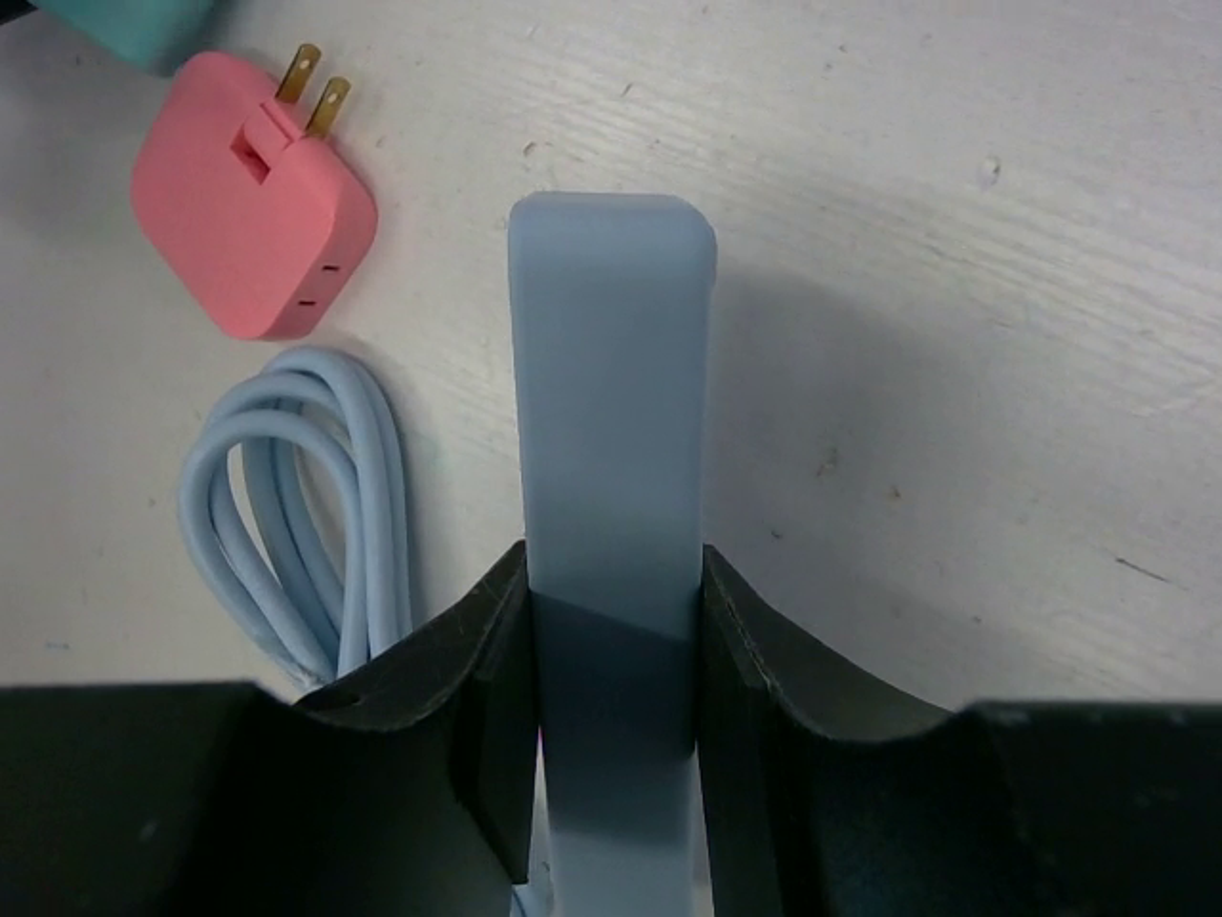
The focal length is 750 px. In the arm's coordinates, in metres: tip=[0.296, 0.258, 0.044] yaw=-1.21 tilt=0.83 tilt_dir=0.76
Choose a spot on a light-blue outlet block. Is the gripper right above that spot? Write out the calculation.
Light-blue outlet block: at (611, 383)
Where the gripper would land: (675, 529)
Error right in the picture ≈ 0.015 m (as if seen from straight overhead; perspective puts the point's pixel left of the landing spot)
Error up in the picture ≈ 0.035 m
Picture right, in the arm's axes = (cos(yaw), sin(yaw)) = (cos(-1.21), sin(-1.21)) = (0.353, -0.936)
Picture up, in the arm's axes = (-sin(yaw), cos(yaw)) = (0.936, 0.353)
Move = error right × picture right + error up × picture up = 0.015 × (0.353, -0.936) + 0.035 × (0.936, 0.353) = (0.038, -0.002) m
New position = tip + move = (0.296, 0.258) + (0.038, -0.002) = (0.334, 0.256) m
Distance to move = √(0.038² + (-0.002)²) = 0.038 m
Lined up (within 0.02 m)? 0.038 ≥ 0.02, so no
